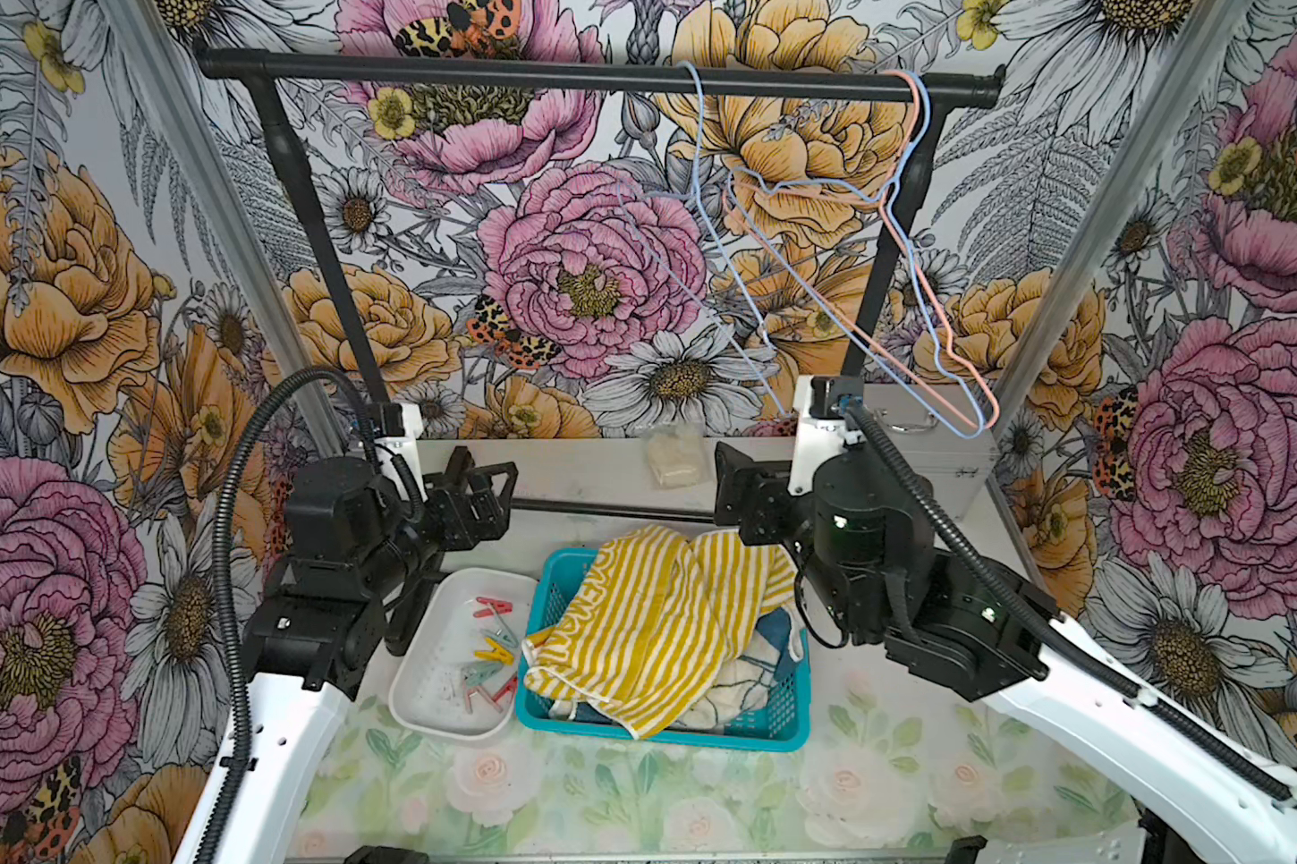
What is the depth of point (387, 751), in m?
0.880
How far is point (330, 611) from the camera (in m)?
0.492
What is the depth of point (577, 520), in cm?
113.0
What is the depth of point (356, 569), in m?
0.506
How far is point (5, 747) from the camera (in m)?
0.611
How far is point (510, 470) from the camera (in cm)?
66.9
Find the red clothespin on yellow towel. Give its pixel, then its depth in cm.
(504, 695), 91.9 cm
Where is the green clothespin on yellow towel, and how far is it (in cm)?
(472, 674), 92.7 cm
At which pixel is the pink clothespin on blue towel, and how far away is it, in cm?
(479, 689), 92.1 cm
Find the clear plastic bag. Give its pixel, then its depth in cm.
(675, 452), 123.0 cm
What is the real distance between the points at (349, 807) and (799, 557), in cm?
66.7
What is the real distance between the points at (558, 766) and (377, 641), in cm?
44.0
